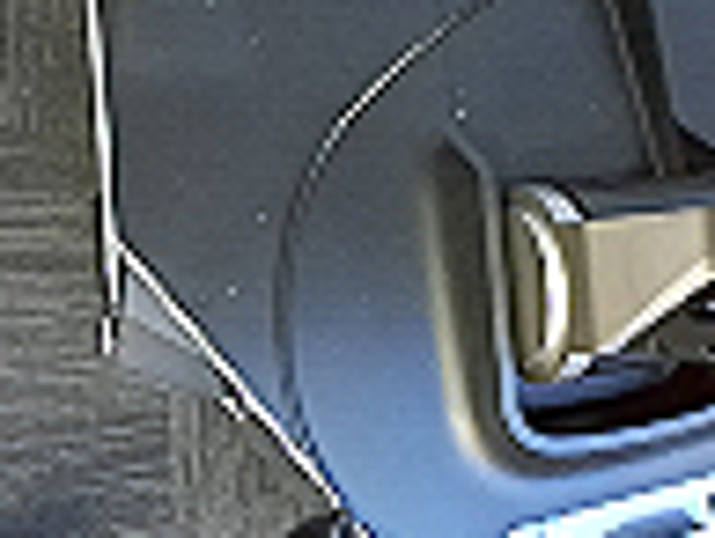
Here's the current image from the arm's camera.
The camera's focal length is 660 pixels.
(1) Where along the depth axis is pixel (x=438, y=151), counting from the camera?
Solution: I'd estimate 451 millimetres.
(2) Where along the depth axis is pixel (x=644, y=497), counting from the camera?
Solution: I'd estimate 448 millimetres.
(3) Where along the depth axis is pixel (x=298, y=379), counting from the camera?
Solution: I'd estimate 406 millimetres.
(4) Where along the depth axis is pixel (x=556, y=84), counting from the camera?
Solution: I'd estimate 517 millimetres.
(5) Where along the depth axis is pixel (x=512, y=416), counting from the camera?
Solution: I'd estimate 408 millimetres.
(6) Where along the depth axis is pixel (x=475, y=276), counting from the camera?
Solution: I'd estimate 424 millimetres.
